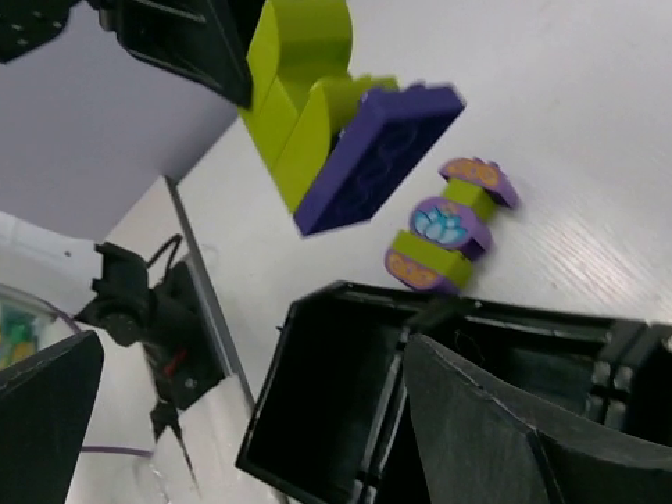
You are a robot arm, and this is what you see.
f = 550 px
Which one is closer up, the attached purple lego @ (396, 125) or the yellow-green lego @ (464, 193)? The attached purple lego.
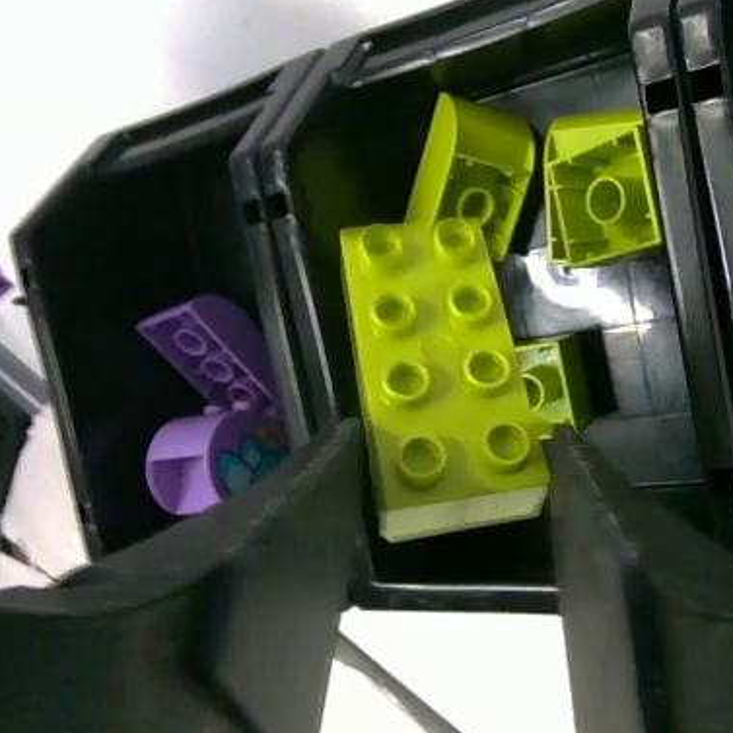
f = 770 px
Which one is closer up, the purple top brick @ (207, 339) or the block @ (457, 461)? The block.
